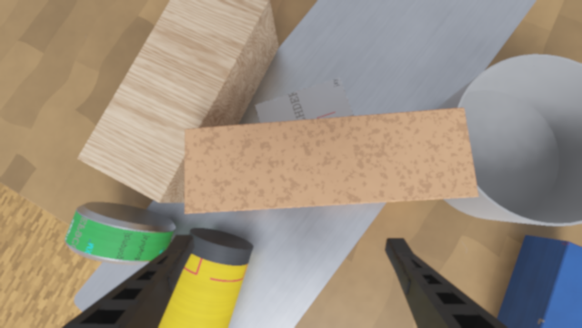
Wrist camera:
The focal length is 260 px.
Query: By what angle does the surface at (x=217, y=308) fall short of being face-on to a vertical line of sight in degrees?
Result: 43°.
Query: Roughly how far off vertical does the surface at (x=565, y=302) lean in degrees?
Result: 90°.
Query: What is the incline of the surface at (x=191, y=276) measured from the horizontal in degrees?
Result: 14°.
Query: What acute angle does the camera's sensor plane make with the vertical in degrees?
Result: 81°.
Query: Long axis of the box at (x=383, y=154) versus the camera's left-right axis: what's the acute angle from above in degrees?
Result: 3°.
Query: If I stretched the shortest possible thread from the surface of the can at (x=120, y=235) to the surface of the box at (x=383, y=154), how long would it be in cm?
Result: 4.4 cm.
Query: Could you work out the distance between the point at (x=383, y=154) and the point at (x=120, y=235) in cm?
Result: 21.9 cm.
